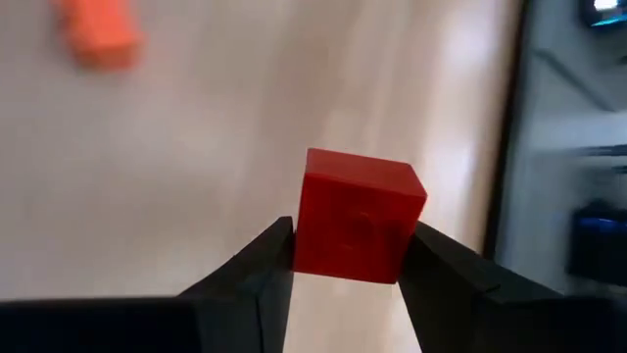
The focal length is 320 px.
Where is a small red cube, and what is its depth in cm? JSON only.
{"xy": [358, 218], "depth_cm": 8.5}
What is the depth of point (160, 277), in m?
0.17
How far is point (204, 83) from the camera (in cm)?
17.9
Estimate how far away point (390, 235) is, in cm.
8.8
